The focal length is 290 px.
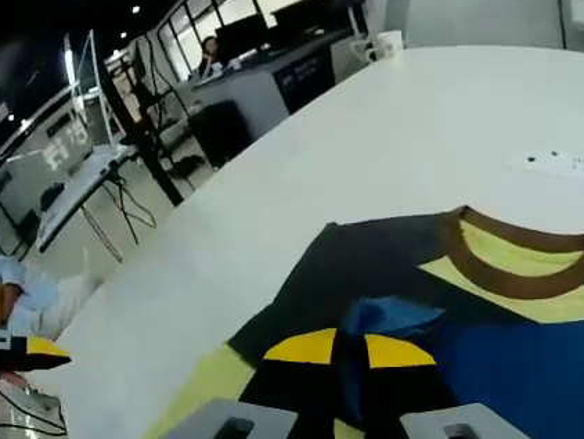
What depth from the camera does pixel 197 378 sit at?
8.54 inches

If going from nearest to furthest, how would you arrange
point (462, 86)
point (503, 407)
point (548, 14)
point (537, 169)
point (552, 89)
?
point (503, 407) → point (537, 169) → point (552, 89) → point (462, 86) → point (548, 14)

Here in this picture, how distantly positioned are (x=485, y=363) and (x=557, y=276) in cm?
8.5

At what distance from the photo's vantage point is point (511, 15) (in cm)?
133.5

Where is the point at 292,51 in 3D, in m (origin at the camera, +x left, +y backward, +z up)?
(0.033, -1.863, 1.193)

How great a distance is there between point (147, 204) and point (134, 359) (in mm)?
2971

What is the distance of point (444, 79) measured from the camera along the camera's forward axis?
47.8cm

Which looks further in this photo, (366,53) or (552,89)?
(366,53)

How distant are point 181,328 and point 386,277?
0.673 ft

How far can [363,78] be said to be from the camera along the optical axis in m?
0.653

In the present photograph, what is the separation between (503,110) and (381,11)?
87.50 inches

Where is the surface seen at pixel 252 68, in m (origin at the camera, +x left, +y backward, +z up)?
(0.316, -1.892, 1.064)

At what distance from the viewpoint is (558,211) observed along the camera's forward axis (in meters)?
0.177

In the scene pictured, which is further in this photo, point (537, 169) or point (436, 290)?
point (537, 169)

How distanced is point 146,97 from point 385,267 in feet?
9.949

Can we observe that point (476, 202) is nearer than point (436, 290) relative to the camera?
No

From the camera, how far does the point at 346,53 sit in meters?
1.992

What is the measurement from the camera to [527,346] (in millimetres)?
123

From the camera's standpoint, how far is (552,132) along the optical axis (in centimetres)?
24.5

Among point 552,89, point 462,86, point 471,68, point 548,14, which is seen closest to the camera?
point 552,89

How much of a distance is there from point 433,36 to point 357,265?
239.2cm

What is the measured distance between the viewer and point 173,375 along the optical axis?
0.228 metres

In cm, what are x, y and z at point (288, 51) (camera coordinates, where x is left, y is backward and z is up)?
(6.4, -187.4, 120.0)
